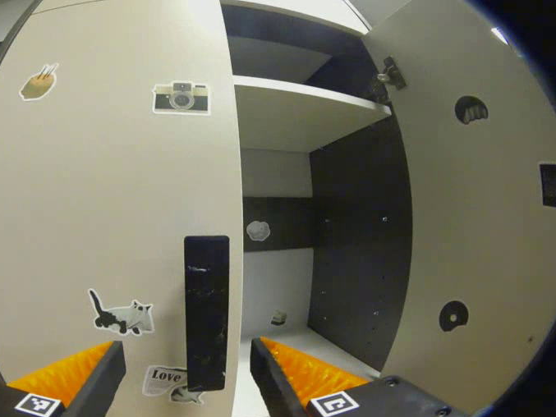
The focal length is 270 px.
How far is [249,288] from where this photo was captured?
50.6 cm

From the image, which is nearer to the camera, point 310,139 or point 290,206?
point 310,139

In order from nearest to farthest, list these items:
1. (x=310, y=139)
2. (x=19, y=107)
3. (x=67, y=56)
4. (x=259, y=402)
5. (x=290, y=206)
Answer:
(x=19, y=107) < (x=67, y=56) < (x=259, y=402) < (x=310, y=139) < (x=290, y=206)

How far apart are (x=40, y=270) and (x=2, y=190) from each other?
0.09 m

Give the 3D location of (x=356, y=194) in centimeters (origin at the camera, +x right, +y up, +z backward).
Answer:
(13.6, 2.6, -43.8)

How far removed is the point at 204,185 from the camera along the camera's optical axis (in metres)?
0.20

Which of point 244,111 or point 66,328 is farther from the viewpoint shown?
point 244,111

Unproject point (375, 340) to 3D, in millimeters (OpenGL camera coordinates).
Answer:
(180, -229, -361)

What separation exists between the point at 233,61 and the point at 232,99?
28.6 centimetres

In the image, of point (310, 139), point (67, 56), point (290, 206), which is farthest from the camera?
point (290, 206)

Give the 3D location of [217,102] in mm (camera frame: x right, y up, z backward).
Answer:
(-47, 107, -211)

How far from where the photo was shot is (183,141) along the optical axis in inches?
7.68

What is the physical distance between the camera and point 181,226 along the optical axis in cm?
18.8

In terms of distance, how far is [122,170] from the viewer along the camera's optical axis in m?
0.17

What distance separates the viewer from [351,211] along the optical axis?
0.45 m

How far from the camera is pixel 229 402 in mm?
195

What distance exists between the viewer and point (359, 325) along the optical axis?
406 millimetres

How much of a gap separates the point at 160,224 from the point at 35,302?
0.443 feet

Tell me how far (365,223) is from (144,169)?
13.68 inches

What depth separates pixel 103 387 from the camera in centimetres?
7.7

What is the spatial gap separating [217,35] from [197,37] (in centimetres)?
2.2

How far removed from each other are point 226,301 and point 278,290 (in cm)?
39.2

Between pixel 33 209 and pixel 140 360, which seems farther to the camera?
pixel 140 360
